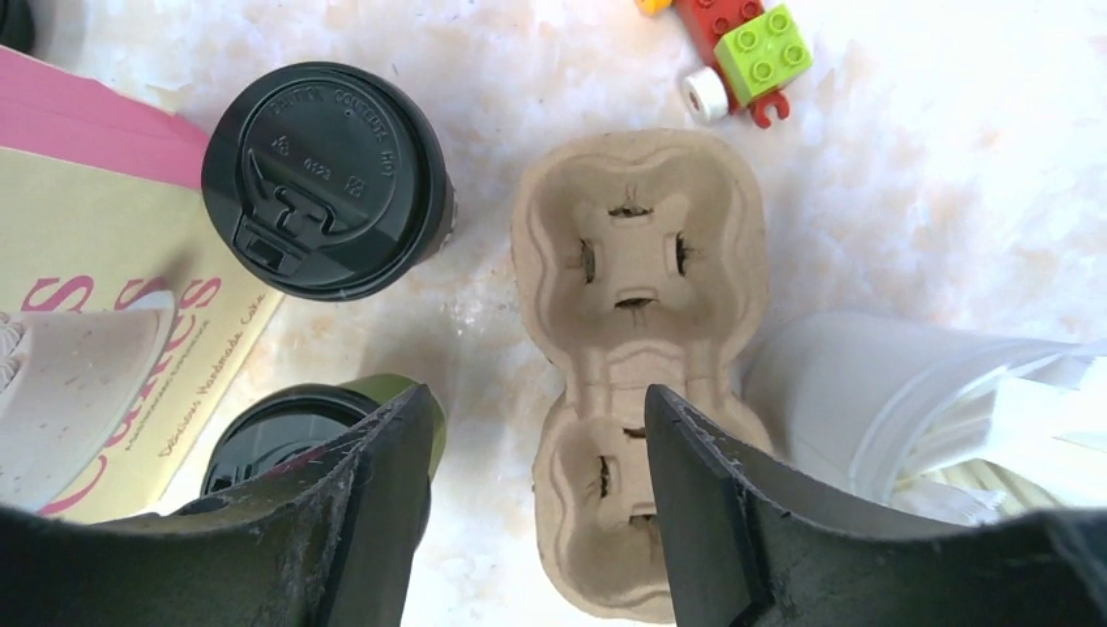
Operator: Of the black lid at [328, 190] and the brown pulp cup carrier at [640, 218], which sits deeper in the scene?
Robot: brown pulp cup carrier
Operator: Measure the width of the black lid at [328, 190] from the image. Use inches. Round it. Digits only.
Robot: 3
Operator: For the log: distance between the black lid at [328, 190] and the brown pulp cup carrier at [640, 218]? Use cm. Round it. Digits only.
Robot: 14
